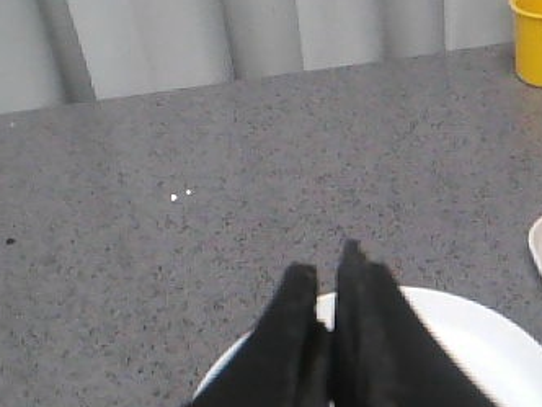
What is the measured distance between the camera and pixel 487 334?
417mm

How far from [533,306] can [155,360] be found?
0.215 metres

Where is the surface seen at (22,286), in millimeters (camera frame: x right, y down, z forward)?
(-162, 53, 551)

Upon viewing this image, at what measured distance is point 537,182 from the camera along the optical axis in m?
0.540

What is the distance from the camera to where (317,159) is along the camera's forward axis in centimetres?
61.6

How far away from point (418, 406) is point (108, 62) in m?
0.700

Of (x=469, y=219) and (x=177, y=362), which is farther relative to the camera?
(x=469, y=219)

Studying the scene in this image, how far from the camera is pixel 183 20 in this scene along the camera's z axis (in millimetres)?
721

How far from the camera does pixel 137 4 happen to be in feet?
2.340

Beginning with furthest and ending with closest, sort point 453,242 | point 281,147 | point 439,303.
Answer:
point 281,147, point 453,242, point 439,303

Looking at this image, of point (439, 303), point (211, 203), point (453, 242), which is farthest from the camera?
point (211, 203)

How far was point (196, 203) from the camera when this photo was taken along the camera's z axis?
596 mm

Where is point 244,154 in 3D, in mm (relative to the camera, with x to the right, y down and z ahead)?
(-21, -39, 642)

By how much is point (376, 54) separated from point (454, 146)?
0.181m

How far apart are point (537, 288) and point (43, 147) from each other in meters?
0.443

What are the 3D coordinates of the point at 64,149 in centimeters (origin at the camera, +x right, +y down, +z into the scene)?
(-17.5, -4.7, 70.2)

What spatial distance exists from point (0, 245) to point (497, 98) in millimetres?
398

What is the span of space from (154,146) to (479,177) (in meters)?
0.273

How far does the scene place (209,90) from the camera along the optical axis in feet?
2.458

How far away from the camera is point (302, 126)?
0.663m

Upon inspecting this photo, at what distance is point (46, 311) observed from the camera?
0.525 m

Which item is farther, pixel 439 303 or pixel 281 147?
pixel 281 147

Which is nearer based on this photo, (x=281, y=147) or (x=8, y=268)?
(x=8, y=268)
